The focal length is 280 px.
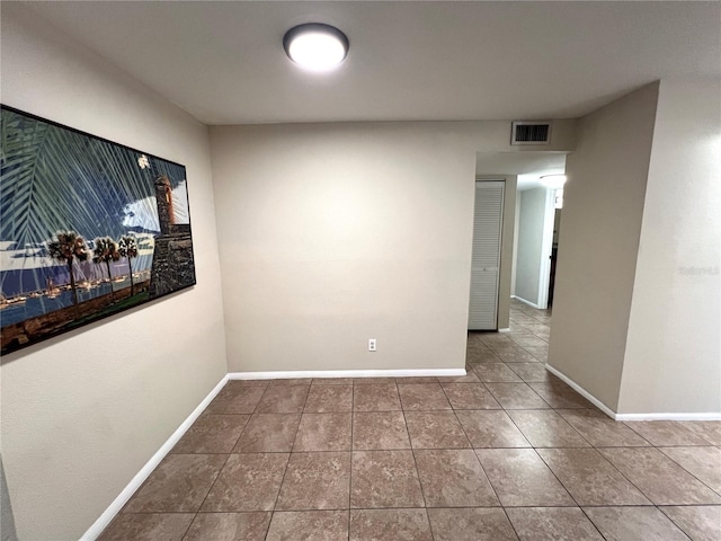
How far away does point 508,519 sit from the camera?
57.7 inches

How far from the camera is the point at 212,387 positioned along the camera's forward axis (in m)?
2.58

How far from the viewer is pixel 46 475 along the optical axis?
3.94 ft

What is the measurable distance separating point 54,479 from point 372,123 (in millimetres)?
2992

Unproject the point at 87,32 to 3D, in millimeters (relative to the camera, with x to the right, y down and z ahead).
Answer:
(-1291, -1126, 1320)

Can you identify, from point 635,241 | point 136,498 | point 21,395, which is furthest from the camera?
point 635,241

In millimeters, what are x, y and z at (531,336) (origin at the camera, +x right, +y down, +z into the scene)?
(2418, 934, 3959)

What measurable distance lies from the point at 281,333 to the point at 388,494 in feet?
5.56

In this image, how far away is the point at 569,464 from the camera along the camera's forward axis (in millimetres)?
1799

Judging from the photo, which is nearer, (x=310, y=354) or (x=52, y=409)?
(x=52, y=409)

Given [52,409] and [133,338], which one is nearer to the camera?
[52,409]

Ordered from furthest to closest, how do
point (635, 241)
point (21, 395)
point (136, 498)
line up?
1. point (635, 241)
2. point (136, 498)
3. point (21, 395)

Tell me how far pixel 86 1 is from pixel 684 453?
4.10m

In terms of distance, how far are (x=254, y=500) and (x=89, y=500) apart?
30.9 inches

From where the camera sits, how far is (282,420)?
225 centimetres

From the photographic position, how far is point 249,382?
285cm

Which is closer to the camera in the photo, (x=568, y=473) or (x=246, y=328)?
(x=568, y=473)

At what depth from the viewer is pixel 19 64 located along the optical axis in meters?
1.13

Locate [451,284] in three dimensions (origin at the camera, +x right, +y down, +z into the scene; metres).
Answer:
(0.90, 0.14, 2.78)

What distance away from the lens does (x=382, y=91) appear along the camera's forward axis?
195 centimetres

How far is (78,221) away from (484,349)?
3861mm

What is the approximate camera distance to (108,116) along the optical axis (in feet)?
5.03

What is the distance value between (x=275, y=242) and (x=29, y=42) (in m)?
1.78
